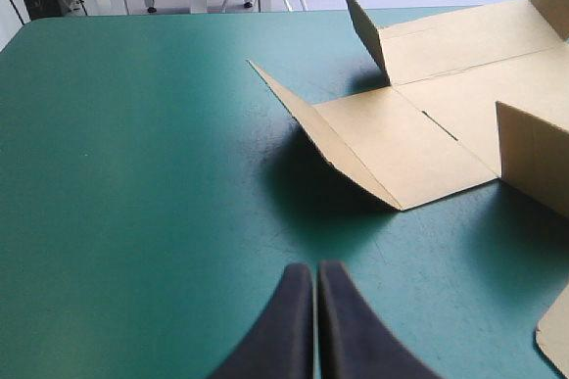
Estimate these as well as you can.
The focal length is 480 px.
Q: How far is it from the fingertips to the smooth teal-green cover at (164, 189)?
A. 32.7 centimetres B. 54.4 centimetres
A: A.
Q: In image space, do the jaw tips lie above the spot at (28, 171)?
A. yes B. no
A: B.
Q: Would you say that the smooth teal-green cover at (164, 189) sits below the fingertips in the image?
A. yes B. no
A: B.
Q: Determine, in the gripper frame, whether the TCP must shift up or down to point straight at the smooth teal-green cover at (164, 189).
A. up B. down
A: B.
